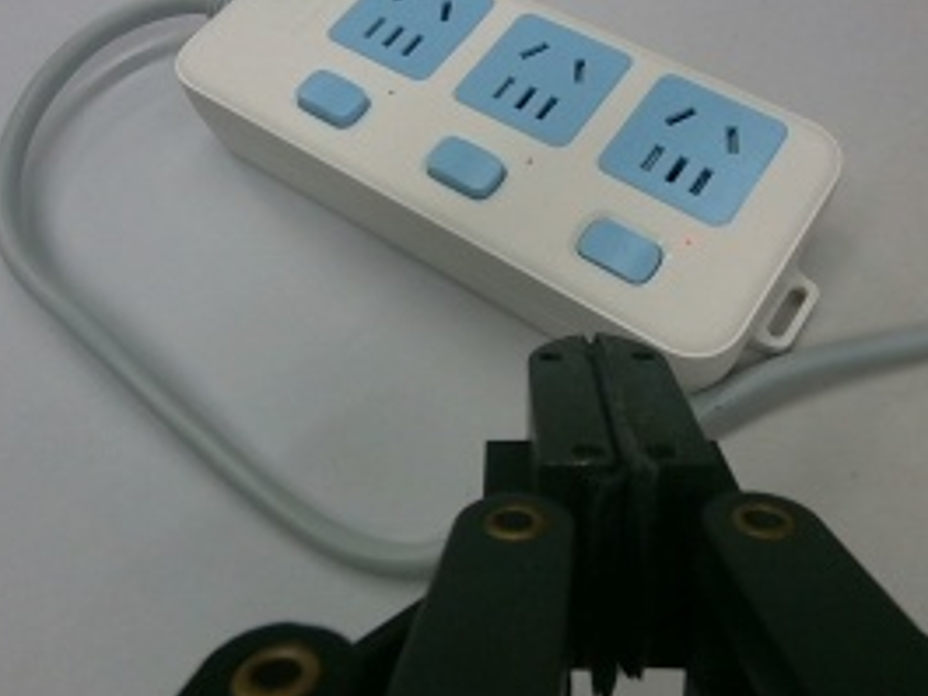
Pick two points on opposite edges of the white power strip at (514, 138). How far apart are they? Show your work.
Real size ~ 7.2 cm
Endpoints: (455, 278), (564, 20)
Size in pixels = sqrt((564 - 455)**2 + (278 - 20)**2) = 280 px
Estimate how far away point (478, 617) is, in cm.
6.0
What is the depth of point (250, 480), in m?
0.175
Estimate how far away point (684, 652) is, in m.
0.079
